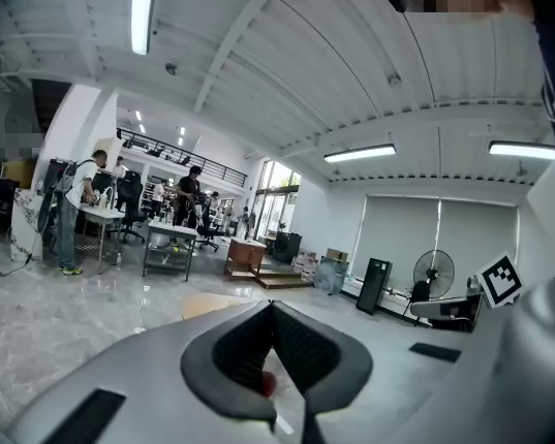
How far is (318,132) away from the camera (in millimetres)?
2498

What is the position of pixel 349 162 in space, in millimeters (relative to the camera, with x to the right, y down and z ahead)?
(1625, -1335, 3228)

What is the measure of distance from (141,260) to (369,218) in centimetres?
495.9

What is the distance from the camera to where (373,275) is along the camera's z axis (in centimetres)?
271.0

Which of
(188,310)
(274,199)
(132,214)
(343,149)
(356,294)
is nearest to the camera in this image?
(188,310)

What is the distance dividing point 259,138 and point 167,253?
8.987 feet

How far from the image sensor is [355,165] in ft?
10.725

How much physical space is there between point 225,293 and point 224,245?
2229 mm

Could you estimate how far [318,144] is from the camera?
8.420 feet

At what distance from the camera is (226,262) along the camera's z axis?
2888mm

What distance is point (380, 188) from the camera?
3.491 m

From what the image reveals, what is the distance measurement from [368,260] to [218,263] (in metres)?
3.456

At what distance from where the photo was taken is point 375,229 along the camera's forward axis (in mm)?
3556

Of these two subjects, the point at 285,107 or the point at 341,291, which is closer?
the point at 285,107

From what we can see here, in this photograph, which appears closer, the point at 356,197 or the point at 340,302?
the point at 340,302

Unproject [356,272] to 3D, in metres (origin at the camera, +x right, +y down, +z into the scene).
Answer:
(2.004, 1.267, 3.646)

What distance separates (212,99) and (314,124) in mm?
1722

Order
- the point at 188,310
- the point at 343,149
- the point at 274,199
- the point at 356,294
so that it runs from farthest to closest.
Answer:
the point at 274,199 → the point at 356,294 → the point at 343,149 → the point at 188,310

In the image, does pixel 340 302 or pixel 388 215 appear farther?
pixel 388 215

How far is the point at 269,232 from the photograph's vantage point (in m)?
5.857

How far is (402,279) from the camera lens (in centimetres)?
283.6

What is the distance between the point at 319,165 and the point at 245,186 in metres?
3.478

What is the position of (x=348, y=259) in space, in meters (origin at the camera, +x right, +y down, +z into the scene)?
(1.829, 0.960, 3.752)
